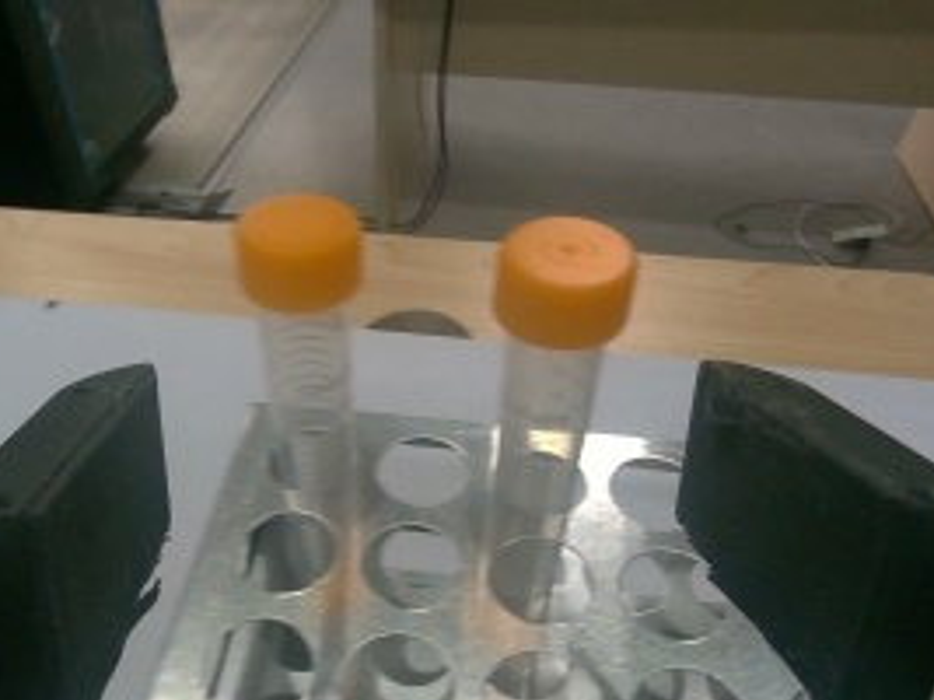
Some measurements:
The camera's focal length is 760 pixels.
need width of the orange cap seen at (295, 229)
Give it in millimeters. 19 millimeters.
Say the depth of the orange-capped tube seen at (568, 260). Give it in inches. 4 inches.
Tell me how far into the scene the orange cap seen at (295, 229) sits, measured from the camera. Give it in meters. 0.12 meters.
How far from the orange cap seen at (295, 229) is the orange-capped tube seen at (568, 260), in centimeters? 4 centimeters.
